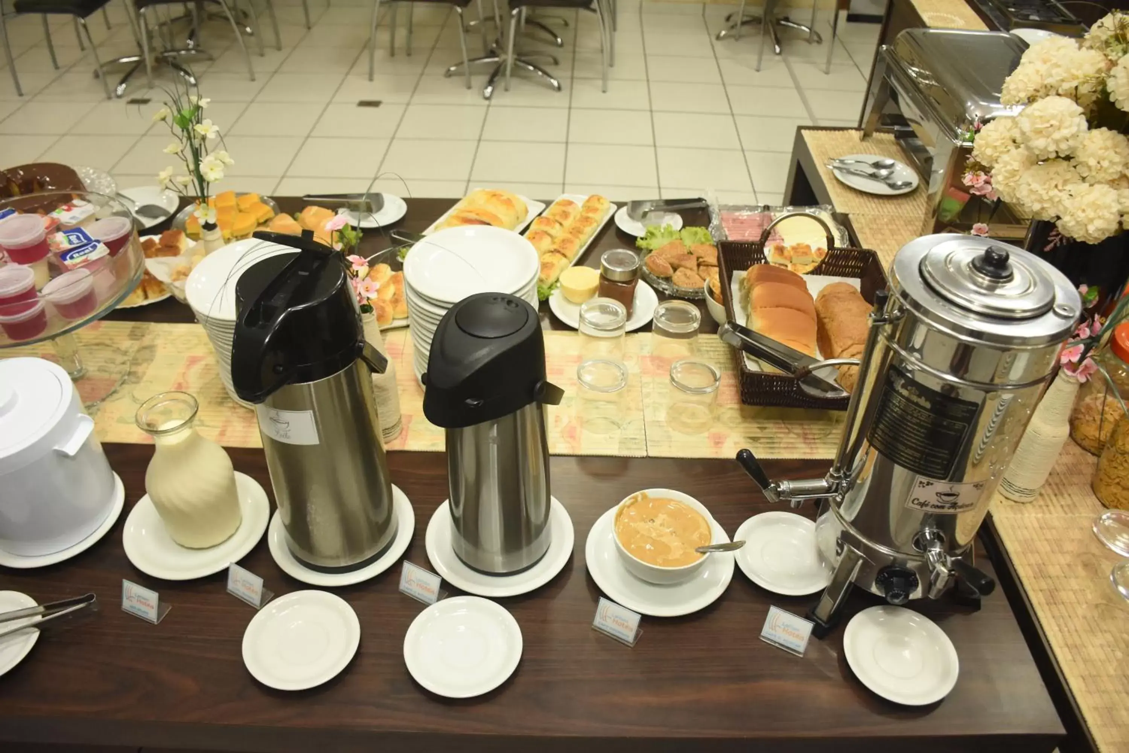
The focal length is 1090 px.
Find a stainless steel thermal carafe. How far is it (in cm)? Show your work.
Position in the image: (493, 429)
Opposite edges: (482, 294), (505, 573)
Span in pixels = √((505 - 482)² + (573 - 294)²) = 280 px
Real span ≈ 31.1 cm
Distance = focal length · real span / span in pixels = 1090 · 31.1 / 280 = 121.1 cm
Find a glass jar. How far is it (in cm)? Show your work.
Position in the image: (187, 474)
Opposite edges: (159, 394), (213, 545)
Span in pixels = √((213 - 159)² + (545 - 394)²) = 160 px
Real span ≈ 19.6 cm
Distance = focal length · real span / span in pixels = 1090 · 19.6 / 160 = 133.5 cm
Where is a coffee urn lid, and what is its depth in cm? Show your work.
Position in the image: (986, 290)
Opposite edges: (893, 263), (1078, 315)
Span in pixels = √((1078 - 893)² + (315 - 263)²) = 192 px
Real span ≈ 19.5 cm
Distance = focal length · real span / span in pixels = 1090 · 19.5 / 192 = 110.7 cm
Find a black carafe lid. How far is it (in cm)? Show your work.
Position in the image: (292, 320)
Opposite edges: (261, 401), (320, 243)
Span in pixels = √((320 - 261)² + (401 - 243)²) = 169 px
Real span ≈ 17.9 cm
Distance = focal length · real span / span in pixels = 1090 · 17.9 / 169 = 115.4 cm
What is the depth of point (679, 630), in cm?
131.5
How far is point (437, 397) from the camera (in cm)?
115.4
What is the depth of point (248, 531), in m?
1.412
